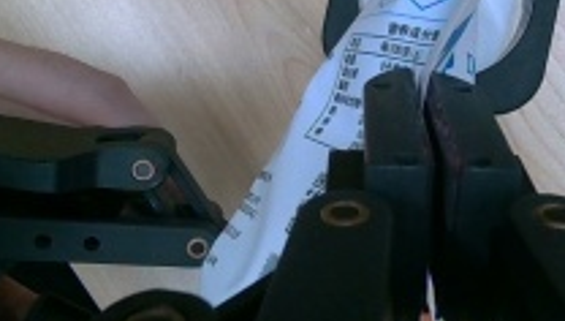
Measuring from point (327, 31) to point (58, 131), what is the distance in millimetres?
85

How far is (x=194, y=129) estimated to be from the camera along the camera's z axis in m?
0.28

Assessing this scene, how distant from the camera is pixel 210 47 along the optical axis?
10.97 inches

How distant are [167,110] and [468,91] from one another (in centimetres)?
20.2

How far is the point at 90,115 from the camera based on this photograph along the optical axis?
0.18 meters

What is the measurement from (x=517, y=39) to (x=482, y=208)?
0.12 m

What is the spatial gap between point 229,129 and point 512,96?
5.49 inches

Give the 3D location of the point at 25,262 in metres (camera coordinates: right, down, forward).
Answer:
(-0.057, 0.023, 0.147)

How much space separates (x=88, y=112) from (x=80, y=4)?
0.415 feet

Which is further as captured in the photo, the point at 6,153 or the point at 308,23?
the point at 308,23

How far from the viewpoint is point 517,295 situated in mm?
68

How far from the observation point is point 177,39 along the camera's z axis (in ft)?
0.92

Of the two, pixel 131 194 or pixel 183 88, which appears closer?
pixel 131 194

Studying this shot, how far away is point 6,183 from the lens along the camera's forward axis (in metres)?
0.14

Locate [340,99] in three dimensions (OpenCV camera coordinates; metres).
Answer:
(0.013, -0.014, 0.129)

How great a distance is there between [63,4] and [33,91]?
124 mm

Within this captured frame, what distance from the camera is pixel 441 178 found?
0.08 metres

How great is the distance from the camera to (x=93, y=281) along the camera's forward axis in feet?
0.97

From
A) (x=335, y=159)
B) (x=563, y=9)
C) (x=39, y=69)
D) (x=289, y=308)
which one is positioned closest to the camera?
(x=289, y=308)

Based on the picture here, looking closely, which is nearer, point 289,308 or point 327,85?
point 289,308

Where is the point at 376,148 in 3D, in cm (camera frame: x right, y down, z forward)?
(1.3, -0.2, 8.2)

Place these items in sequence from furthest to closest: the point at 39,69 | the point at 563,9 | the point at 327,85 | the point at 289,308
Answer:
1. the point at 563,9
2. the point at 39,69
3. the point at 327,85
4. the point at 289,308

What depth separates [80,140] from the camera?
0.14m
